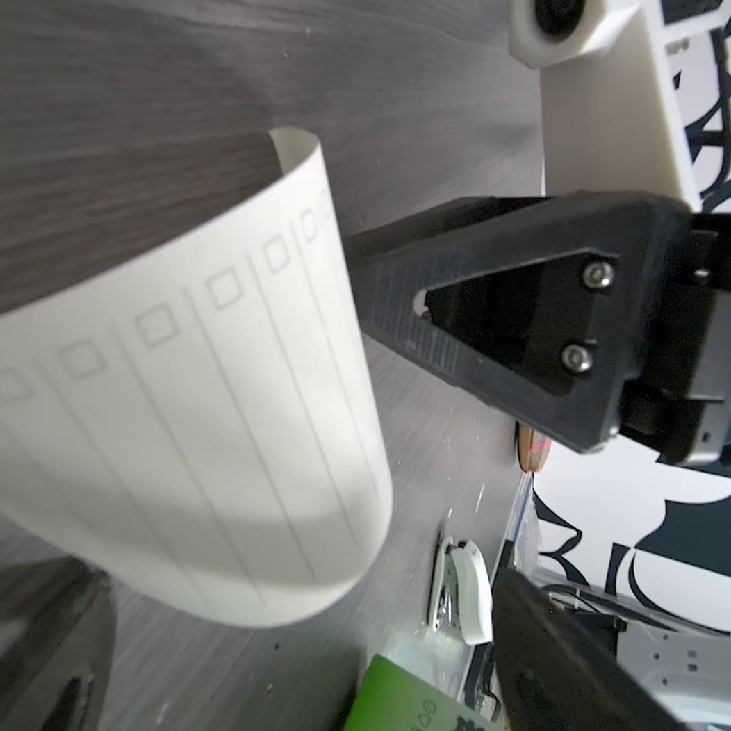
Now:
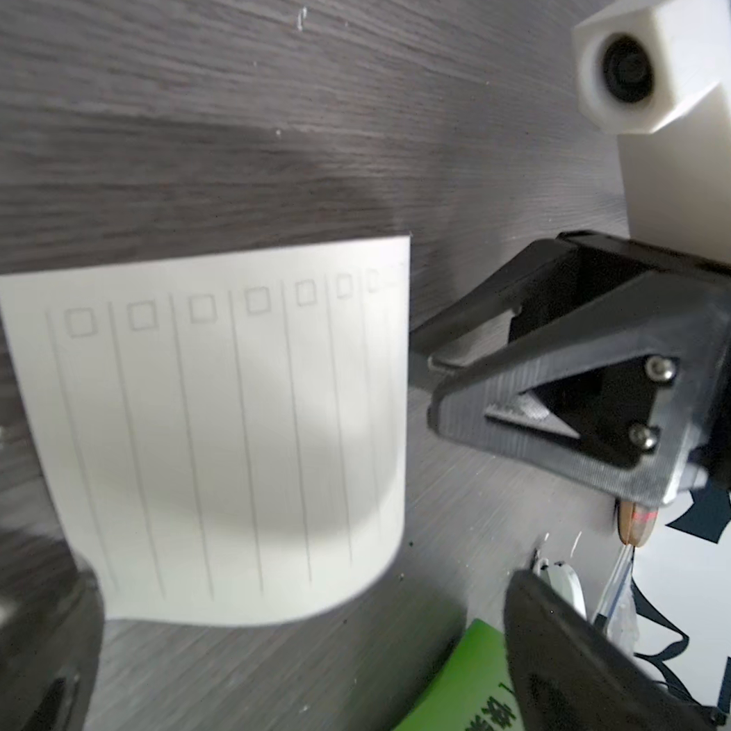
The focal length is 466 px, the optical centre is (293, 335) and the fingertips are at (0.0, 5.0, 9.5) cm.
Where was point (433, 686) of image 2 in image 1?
out of view
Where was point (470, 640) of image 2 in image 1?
[372, 682]
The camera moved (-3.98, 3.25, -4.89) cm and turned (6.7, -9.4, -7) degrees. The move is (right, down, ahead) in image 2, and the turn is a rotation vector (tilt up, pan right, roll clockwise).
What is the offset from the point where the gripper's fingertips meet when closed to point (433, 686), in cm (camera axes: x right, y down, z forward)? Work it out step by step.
In image 1: out of view, so can't triangulate
Depth ≈ 21.3 cm
Right of the camera ≈ 6.4 cm
Down from the camera ≈ 15.1 cm
Offset = (right, down, depth) − fingertips = (6.4, 15.1, 21.3) − (0.0, 5.0, 9.5) = (6.4, 10.1, 11.8) cm
Would closing now pinch that exact spot? no
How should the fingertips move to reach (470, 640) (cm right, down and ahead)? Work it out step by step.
In image 1: (372, 682)
Lens distortion: small
Without the rotation = (372, 682) rotated by (-6.7, 9.4, 7) degrees = (413, 805)
Shift in y = 805 − 640 = 165 px
Pixels from centre = 805 − 335 = 470 px
Depth = (focal length × move down − pixels from centre × move ahead) ÷ shift = (466 × 3.25 − 470 × (-4.89)) ÷ 165 = (1514.5 − (-2298.3)) ÷ 165 = 3812.8 ÷ 165 = 23.1 cm
Right of the camera ≈ 8.8 cm
Down from the camera ≈ 14.2 cm
Offset = (right, down, depth) − fingertips = (8.8, 14.2, 23.1) − (0.0, 5.0, 9.5) = (8.8, 9.2, 13.6) cm
Would closing now pinch that exact spot? no
